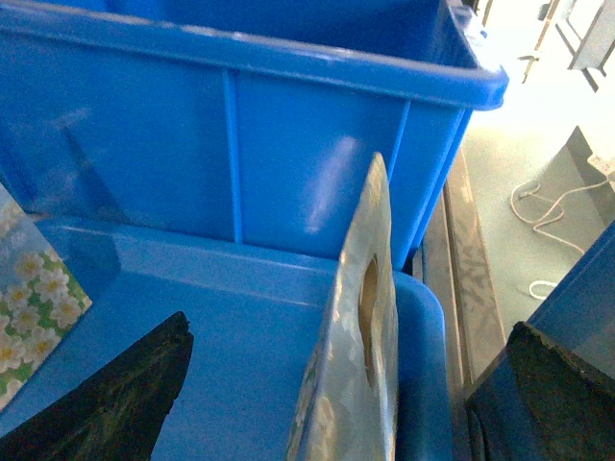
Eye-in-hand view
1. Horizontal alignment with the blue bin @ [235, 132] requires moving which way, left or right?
left
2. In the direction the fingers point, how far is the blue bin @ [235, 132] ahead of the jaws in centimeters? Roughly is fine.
14
